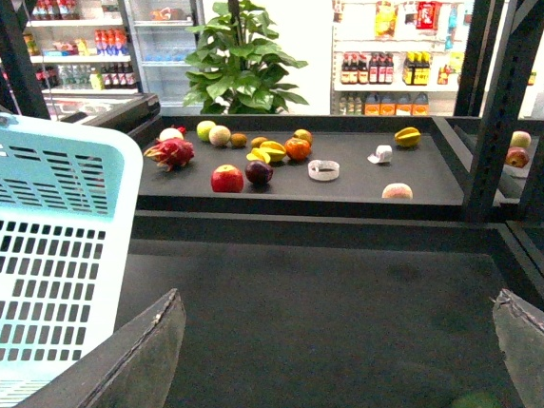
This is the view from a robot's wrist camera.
With respect to the fingers, the basket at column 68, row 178 is located on the left.
Ignoring sideways offset, the basket is ahead of the fingertips along the gripper's axis by 0.304 m.
